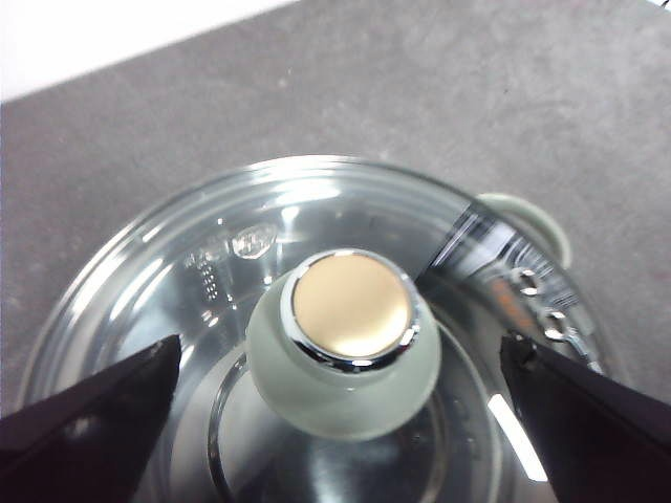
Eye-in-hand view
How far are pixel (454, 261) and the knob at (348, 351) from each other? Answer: 138 mm
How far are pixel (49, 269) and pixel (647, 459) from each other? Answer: 417 mm
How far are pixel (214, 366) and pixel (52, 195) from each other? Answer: 260 mm
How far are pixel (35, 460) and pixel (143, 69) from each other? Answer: 537 mm
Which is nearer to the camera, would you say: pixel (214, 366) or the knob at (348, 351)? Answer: the knob at (348, 351)
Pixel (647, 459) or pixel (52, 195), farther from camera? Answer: pixel (52, 195)
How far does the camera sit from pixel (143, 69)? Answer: 528 mm
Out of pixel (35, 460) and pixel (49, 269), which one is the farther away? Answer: pixel (49, 269)
